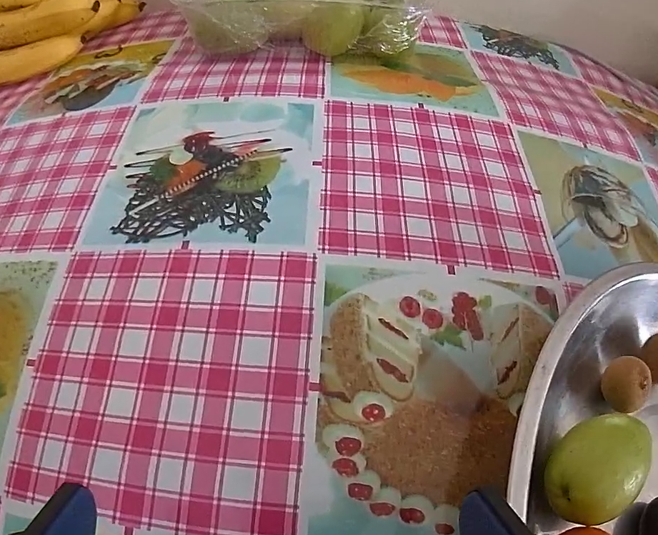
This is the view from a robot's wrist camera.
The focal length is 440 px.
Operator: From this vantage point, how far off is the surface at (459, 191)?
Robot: Around 23.1 cm.
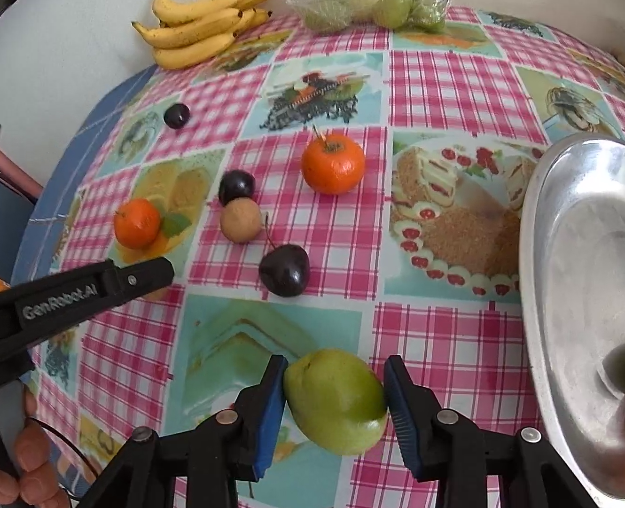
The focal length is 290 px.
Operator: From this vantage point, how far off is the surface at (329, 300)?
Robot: Around 14.9 cm.
